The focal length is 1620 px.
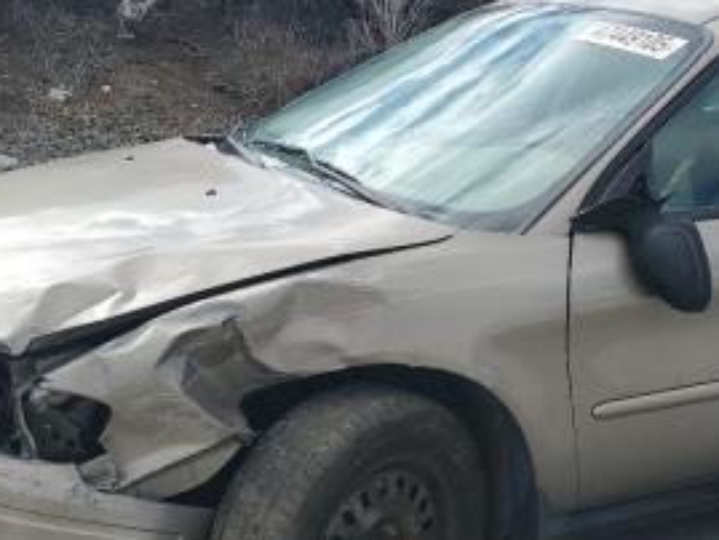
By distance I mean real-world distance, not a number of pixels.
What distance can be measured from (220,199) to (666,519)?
57.4 inches

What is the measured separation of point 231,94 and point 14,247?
22.0 feet

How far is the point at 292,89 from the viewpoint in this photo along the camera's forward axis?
10567 millimetres

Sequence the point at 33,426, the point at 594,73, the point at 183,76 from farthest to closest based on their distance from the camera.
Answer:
the point at 183,76 > the point at 594,73 > the point at 33,426

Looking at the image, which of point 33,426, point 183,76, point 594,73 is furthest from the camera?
point 183,76

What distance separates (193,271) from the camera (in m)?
3.70

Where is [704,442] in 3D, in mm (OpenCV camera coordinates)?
(908, 455, 4204)

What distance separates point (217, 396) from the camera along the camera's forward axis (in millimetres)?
3521

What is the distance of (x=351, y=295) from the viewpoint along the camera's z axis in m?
3.69

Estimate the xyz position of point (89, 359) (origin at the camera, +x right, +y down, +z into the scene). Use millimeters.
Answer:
(-564, 188, 3461)

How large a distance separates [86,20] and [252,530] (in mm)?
7827

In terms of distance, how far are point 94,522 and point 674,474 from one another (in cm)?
159

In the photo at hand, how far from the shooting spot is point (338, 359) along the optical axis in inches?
144

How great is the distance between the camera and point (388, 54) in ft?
16.9

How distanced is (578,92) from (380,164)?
1.86 ft

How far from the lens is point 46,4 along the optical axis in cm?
1078

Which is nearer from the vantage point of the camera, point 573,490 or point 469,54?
point 573,490

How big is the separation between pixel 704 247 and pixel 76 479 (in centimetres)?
166

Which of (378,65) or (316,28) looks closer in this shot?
(378,65)

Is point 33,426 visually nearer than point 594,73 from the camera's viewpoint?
Yes

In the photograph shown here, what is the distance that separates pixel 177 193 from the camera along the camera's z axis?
4265 millimetres

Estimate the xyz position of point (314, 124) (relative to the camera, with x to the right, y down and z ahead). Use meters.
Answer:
(-0.13, -0.43, 4.79)

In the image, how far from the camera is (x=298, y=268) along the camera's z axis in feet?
12.2
